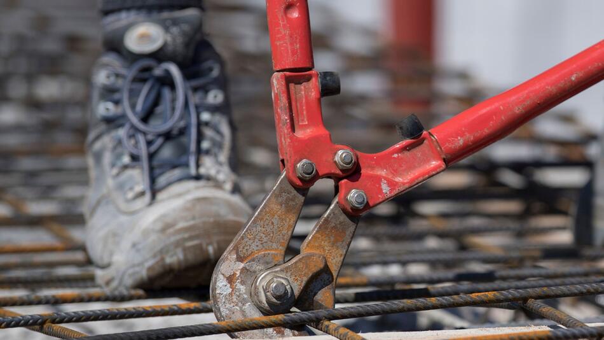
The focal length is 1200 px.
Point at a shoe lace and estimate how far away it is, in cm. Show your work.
Pixel: (164, 99)
Endpoints: (149, 201), (163, 62)
Apparent span = sqrt((163 - 149)^2 + (201 - 62)^2) = 140 px
Real span ≈ 10.4 cm
Depth = focal length * real span / apparent span = 1200 * 10.4 / 140 = 89.1 cm
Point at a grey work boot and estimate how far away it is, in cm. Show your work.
Pixel: (159, 155)
Endpoints: (159, 12), (161, 285)
Apparent span = sqrt((161 - 159)^2 + (285 - 12)^2) = 273 px
Real span ≈ 20.0 cm
Depth = focal length * real span / apparent span = 1200 * 20.0 / 273 = 87.9 cm
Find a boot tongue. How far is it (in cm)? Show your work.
Pixel: (156, 36)
Endpoints: (103, 39), (201, 32)
Apparent span = sqrt((201 - 103)^2 + (39 - 32)^2) = 98 px
Real span ≈ 7.4 cm
Depth = focal length * real span / apparent span = 1200 * 7.4 / 98 = 90.6 cm
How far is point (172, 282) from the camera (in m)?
0.809
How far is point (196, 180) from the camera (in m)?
0.858
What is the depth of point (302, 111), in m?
0.727
